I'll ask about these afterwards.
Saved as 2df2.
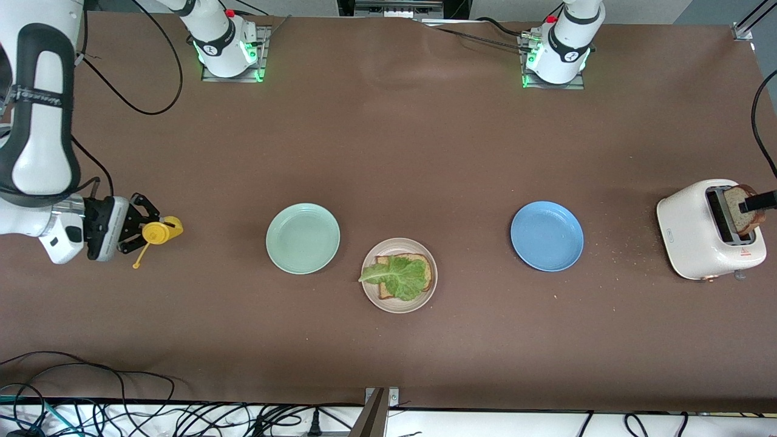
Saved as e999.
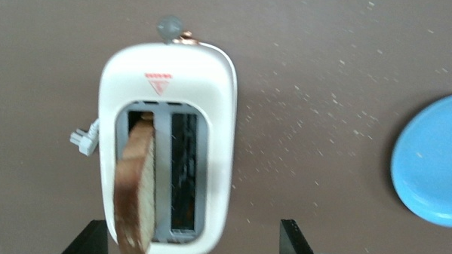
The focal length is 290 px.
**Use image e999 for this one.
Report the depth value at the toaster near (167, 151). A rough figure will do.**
28 cm

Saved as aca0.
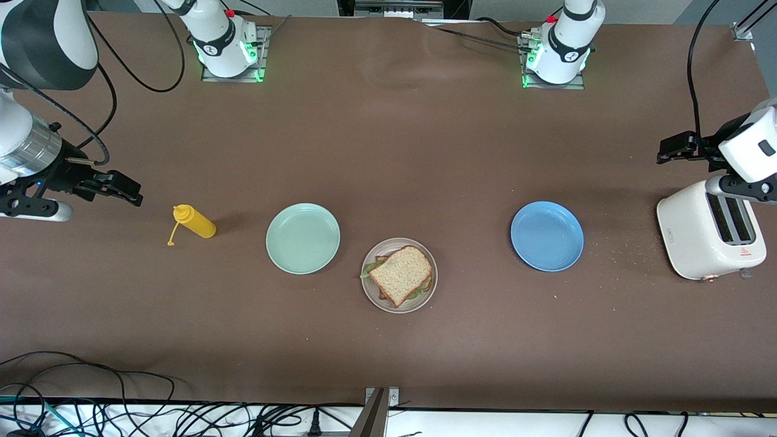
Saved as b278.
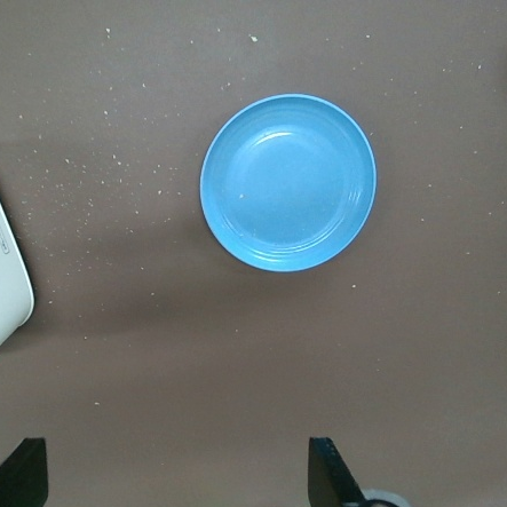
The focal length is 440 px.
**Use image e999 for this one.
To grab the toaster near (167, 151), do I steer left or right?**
left

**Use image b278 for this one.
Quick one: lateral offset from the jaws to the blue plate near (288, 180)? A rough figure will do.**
right: 10 cm

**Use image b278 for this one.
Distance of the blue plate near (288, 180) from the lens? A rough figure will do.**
51 cm

